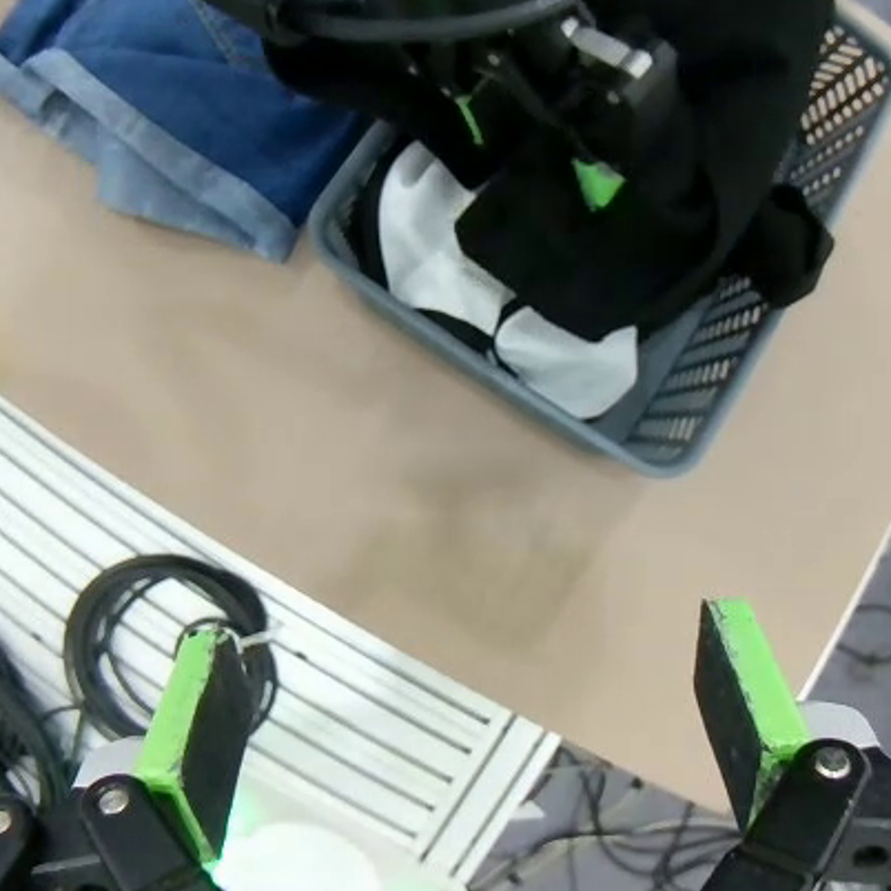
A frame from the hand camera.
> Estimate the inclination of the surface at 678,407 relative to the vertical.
3°.
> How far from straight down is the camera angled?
3°.
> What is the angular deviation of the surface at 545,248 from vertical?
50°.
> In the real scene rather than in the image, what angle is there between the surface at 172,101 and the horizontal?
26°.
